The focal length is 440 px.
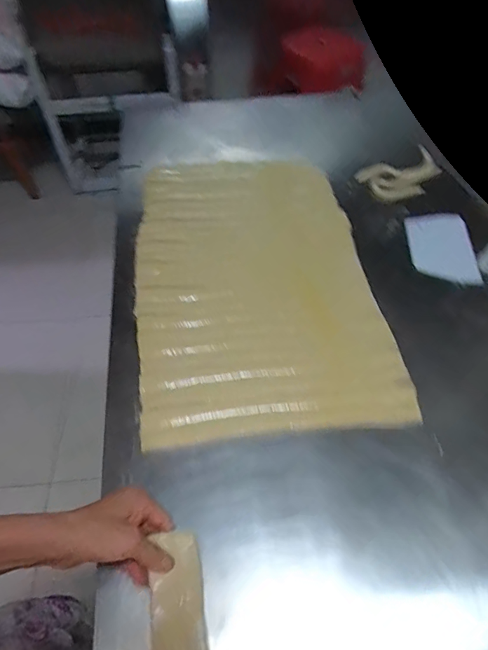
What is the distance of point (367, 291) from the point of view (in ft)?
2.281

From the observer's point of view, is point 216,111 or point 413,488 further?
point 216,111

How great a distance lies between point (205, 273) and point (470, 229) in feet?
1.607

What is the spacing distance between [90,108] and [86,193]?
1.511ft

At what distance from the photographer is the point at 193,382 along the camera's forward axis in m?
0.585

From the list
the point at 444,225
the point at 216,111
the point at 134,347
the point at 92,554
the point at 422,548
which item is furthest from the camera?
the point at 216,111

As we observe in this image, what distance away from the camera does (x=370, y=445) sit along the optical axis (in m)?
0.538

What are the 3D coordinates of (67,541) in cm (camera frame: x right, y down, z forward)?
(-15.0, 18.5, 37.5)

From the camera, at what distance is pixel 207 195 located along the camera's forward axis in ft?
2.756

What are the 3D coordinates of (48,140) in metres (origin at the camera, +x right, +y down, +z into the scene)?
(-0.951, -0.897, 2.137)

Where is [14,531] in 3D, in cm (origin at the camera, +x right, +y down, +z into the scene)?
(-18.6, 16.8, 35.7)

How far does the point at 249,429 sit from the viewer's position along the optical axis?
560mm

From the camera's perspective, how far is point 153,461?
0.531 m

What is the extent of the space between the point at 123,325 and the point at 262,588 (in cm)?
39.4

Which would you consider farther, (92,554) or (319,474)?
(319,474)

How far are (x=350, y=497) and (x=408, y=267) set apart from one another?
400 mm

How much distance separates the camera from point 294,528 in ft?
1.642

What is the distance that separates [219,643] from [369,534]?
193 millimetres

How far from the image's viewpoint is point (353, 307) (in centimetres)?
67.6

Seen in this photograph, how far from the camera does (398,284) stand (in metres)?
0.705

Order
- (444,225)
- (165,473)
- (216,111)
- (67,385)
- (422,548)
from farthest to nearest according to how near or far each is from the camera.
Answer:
(67,385) > (216,111) > (444,225) > (165,473) > (422,548)

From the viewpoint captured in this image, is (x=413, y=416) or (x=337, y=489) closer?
(x=337, y=489)

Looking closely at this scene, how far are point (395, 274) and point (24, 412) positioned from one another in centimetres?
162.0
